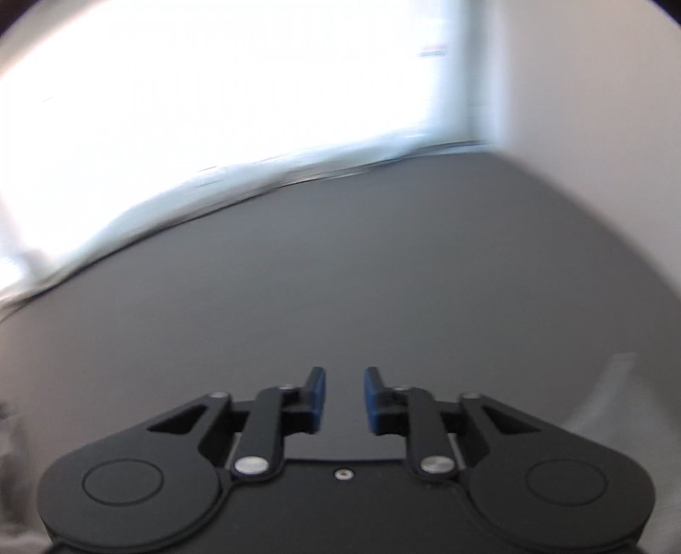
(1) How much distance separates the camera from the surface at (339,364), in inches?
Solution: 11.1 in
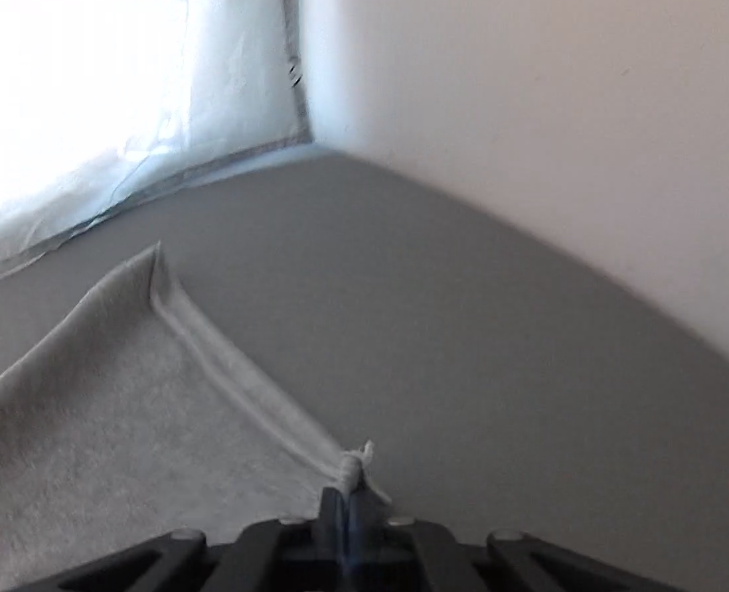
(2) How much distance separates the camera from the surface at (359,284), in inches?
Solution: 11.1 in
